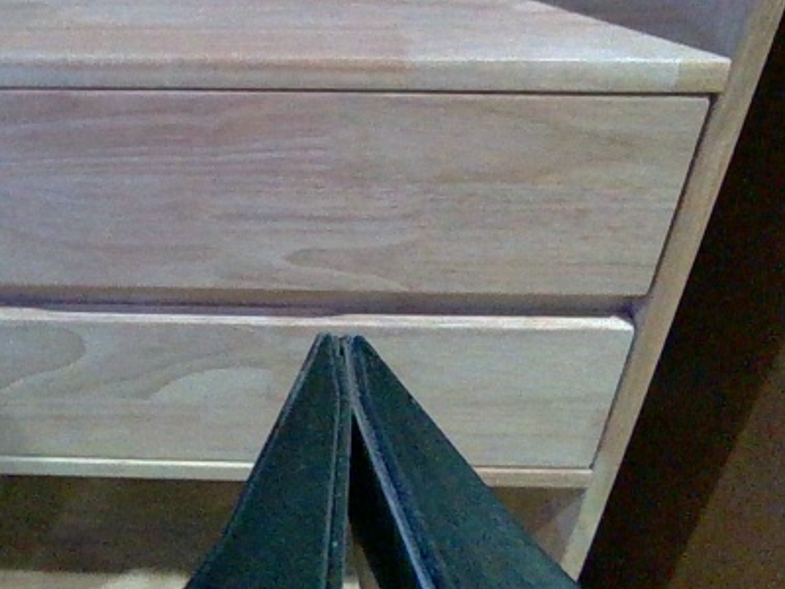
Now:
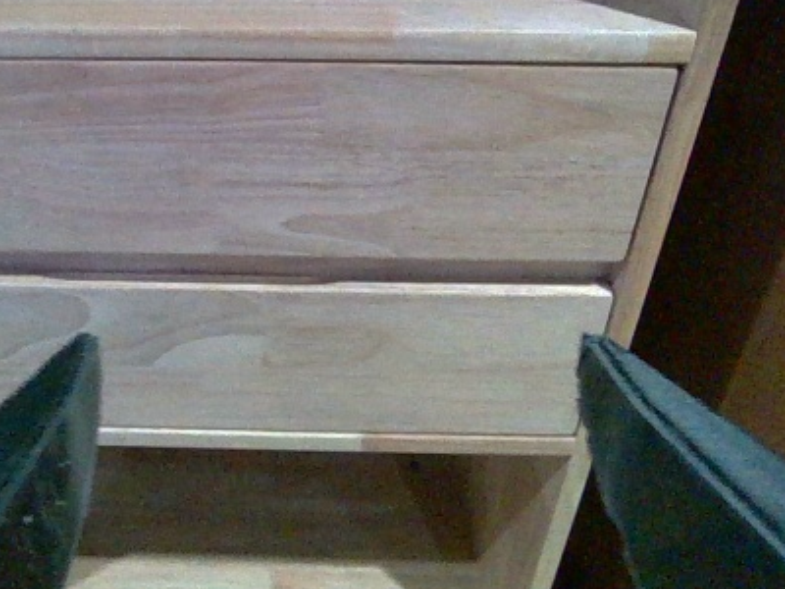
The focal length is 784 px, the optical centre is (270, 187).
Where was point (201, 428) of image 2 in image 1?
[202, 461]
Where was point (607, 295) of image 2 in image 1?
[628, 328]
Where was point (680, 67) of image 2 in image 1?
[711, 96]
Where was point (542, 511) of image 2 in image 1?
[556, 540]
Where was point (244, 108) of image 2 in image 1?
[245, 140]
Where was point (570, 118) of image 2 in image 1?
[593, 149]
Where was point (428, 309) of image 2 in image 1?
[440, 343]
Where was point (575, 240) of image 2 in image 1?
[596, 273]
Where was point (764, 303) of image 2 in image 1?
out of view
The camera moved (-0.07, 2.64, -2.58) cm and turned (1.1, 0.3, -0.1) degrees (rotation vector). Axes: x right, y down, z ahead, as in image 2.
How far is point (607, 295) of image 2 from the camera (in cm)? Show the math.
Match in image 1: (628, 328)
Lens distortion: small
Corrected for the turn = (628, 328) rotated by (-1.1, -0.3, 0.1) degrees = (624, 344)
Disparity in y = 344 - 295 = 49 px
Pixels from centre = 344 - 187 = 157 px
Depth = (focal length · move down - pixels from centre · move ahead) / disparity = (784 · 2.64 - 157 · (-2.58)) / 49 = (2069.76 - (-405.06)) / 49 = 2474.82 / 49 = 50.5 cm
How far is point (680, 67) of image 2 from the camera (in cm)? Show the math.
Match in image 1: (711, 96)
Lens distortion: small
Corrected for the turn = (711, 96) rotated by (-1.1, -0.3, 0.1) degrees = (705, 112)
Disparity in y = 112 - 67 = 45 px
Pixels from centre = 112 - 187 = -75 px
Depth = (focal length · move down - pixels from centre · move ahead) / disparity = (784 · 2.64 - (-75) · (-2.58)) / 45 = (2069.76 - 193.5) / 45 = 1876.26 / 45 = 41.7 cm
